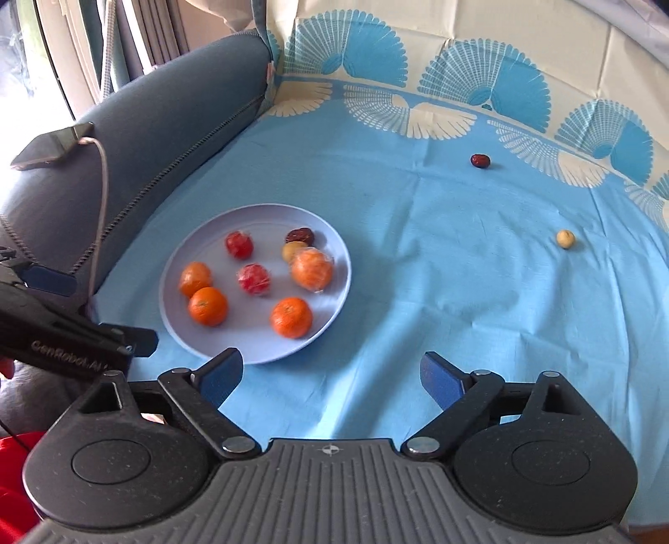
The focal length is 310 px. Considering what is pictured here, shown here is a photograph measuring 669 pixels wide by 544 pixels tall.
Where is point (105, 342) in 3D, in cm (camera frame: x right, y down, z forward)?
(-11.0, 3.0, 12.0)

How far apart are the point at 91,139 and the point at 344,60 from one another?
491mm

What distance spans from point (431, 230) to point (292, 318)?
20.0 cm

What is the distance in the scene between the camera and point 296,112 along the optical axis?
0.542 metres

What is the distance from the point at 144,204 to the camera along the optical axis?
0.373 m

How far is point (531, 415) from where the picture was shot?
6.1cm

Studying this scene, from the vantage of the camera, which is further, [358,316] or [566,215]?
[566,215]

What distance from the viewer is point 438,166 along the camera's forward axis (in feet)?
1.415

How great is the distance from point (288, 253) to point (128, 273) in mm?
199

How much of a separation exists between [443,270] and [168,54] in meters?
1.045

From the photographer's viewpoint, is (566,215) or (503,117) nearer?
(566,215)

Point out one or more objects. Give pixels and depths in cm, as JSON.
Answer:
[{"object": "plate", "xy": [255, 356], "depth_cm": 26.6}, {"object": "loose date", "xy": [480, 160], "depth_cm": 42.0}]

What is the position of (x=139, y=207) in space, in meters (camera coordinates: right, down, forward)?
(-0.267, -0.101, 0.366)

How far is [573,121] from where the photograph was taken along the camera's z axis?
427 millimetres

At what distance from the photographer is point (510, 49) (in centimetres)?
39.3

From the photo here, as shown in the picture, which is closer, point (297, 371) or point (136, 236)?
point (297, 371)

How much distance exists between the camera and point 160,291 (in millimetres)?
285

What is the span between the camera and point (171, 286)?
299 millimetres
